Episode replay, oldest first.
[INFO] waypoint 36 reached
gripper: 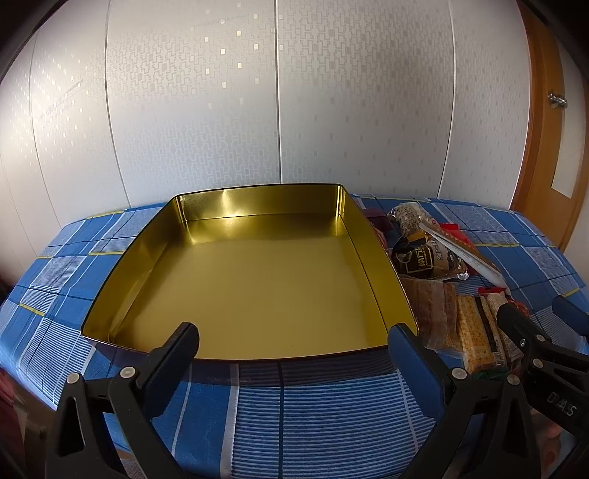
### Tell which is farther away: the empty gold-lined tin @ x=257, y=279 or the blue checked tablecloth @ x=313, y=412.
The empty gold-lined tin

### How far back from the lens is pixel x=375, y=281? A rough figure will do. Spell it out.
Nine inches

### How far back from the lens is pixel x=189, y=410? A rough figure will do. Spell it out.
Five inches

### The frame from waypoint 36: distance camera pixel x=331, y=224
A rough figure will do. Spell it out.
Thirteen inches

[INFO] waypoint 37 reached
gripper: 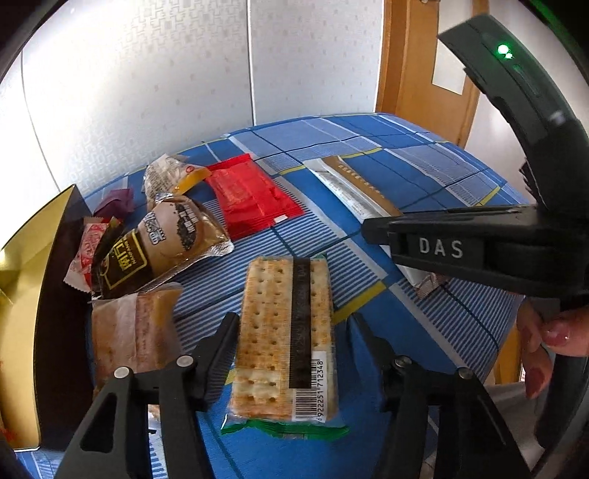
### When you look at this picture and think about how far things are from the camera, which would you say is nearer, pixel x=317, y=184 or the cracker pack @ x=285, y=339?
The cracker pack @ x=285, y=339

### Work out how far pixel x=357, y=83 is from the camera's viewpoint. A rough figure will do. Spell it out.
Seventeen inches

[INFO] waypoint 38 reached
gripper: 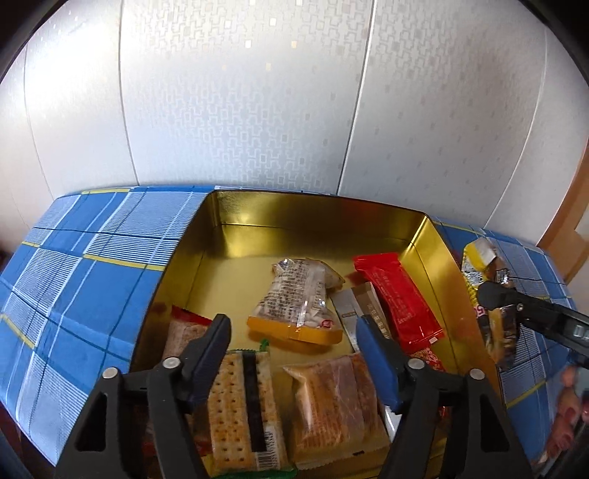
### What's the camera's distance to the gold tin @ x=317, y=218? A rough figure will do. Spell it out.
Eleven inches

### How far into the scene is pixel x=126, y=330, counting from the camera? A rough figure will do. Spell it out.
Six inches

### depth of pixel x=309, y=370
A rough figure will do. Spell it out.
Six inches

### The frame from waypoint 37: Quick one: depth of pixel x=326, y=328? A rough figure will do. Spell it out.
Four inches

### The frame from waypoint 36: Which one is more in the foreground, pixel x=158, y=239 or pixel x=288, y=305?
Pixel x=288, y=305

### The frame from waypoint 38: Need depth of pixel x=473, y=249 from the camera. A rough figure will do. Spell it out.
Five inches

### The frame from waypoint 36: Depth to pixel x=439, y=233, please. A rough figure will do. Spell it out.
Ten inches

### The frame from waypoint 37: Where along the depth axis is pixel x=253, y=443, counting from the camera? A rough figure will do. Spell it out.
Three inches

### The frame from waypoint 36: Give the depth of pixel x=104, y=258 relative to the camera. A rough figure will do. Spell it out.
Eleven inches

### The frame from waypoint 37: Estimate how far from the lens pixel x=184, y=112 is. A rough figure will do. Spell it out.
Twelve inches

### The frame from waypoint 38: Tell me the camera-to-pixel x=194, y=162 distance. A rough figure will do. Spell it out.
Thirteen inches

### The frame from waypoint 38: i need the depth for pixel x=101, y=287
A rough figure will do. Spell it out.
Seven inches

